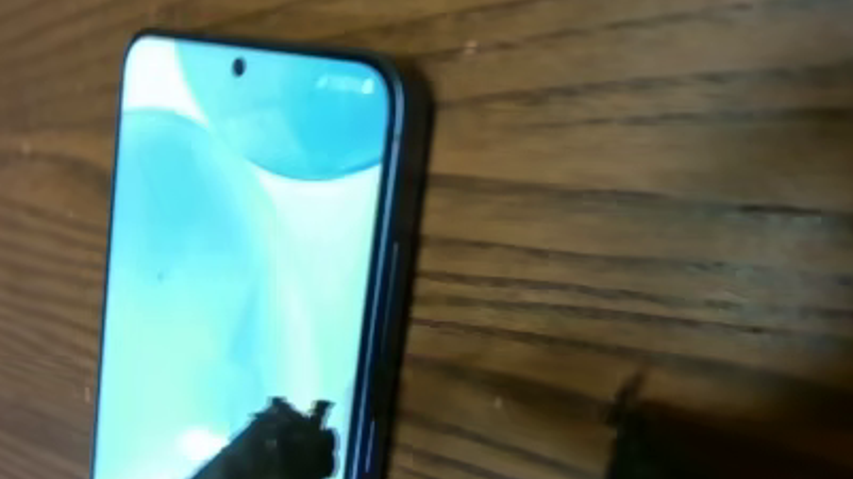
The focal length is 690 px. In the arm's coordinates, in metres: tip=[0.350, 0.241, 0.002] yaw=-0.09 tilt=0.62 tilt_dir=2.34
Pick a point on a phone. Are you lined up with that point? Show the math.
Phone: pixel (271, 128)
Where the gripper would land if lowered straight down: (517, 409)
Offset right in the image: about -0.043 m
Offset up in the image: about 0.044 m
Image right, in the arm's axes = (cos(yaw), sin(yaw)) = (cos(-0.09), sin(-0.09)) = (0.996, -0.090)
Image up, in the arm's axes = (-sin(yaw), cos(yaw)) = (0.090, 0.996)
Move = offset right * image right + offset up * image up = -0.043 * (0.996, -0.090) + 0.044 * (0.090, 0.996) = (-0.039, 0.048) m
New position = tip + move = (0.350, 0.241) + (-0.039, 0.048) = (0.311, 0.289) m
Distance to move = sqrt((-0.039)^2 + 0.048^2) = 0.062 m
Lined up (within 0.02 m)? 0.062 >= 0.02, so no
